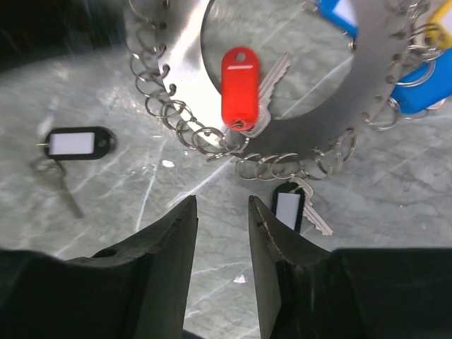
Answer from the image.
Gripper needs to go left or right to reach the black-tagged key at <287, 210>?
A. right B. left
A.
find the forward offset of the red-tagged key at <241, 85> from the fingertips along the gripper's pointing direction
A. 8 inches B. 2 inches C. 4 inches D. 15 inches
B.
Does the red-tagged key at <241, 85> appear on the right-hand side relative to the gripper?
A. Yes B. No
A.
